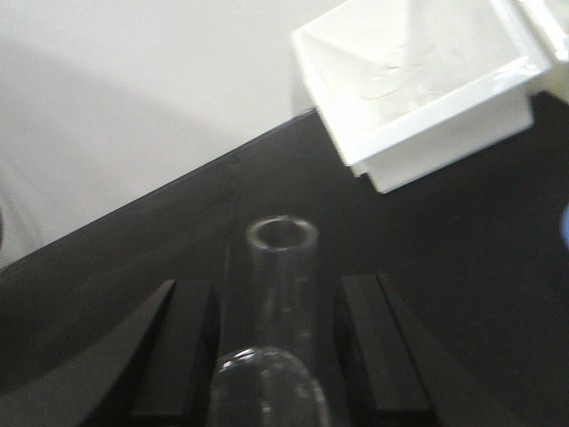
- What's the range from the camera to the surface at 85,259?
- 23.9 in
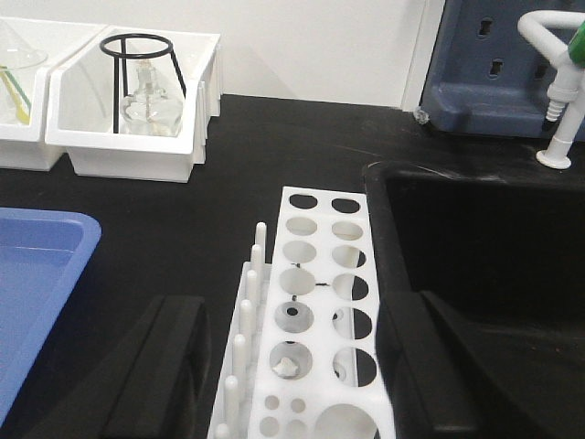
- What's the range from the camera to the rack at 326,341?
- 10.0 in
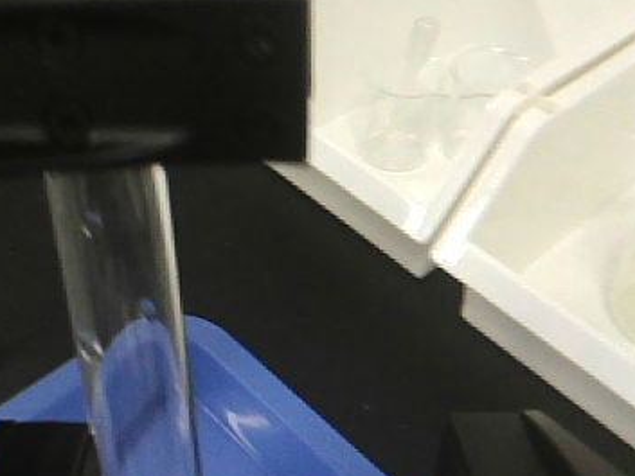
- What's the range from the camera to the tube at 144,435?
- 5.5 in
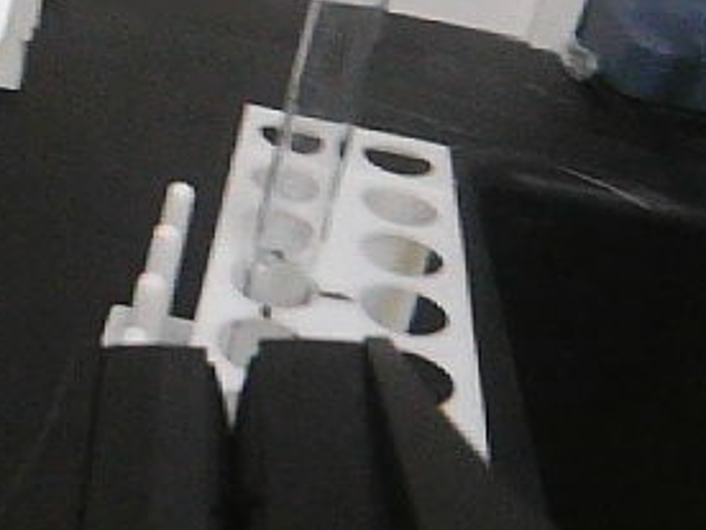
- What's the range from the camera to the surface at 402,423?
- 4.1 in
